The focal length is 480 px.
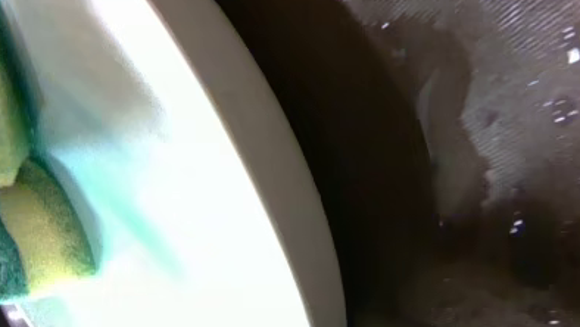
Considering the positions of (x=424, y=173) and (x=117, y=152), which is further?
(x=117, y=152)

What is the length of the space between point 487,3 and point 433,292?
0.049m

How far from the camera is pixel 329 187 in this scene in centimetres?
9.1

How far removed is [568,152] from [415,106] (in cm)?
2.3

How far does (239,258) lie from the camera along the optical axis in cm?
11.4

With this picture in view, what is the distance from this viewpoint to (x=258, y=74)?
8.0 centimetres

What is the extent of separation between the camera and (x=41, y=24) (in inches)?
4.64

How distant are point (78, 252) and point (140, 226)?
3.3 centimetres

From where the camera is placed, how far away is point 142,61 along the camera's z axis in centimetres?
10.4

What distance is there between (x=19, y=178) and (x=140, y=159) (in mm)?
49

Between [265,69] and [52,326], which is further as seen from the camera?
[52,326]

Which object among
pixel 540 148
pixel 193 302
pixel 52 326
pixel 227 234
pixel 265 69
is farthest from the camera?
pixel 52 326

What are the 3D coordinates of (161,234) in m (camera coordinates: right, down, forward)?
(-0.034, 0.020, 0.132)

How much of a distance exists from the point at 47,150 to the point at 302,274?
0.103m

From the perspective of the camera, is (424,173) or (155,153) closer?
(424,173)

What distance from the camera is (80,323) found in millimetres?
195

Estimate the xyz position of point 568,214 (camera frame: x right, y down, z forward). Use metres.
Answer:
(0.038, 0.007, 0.062)

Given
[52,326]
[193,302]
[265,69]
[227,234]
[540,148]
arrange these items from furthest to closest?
[52,326]
[193,302]
[227,234]
[265,69]
[540,148]

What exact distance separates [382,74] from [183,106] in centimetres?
4.6

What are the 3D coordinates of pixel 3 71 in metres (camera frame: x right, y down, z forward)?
(-0.071, -0.023, 0.128)

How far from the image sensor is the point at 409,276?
8.4cm

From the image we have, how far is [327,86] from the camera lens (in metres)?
0.082

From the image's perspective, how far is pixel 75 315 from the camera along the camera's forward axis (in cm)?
19.6
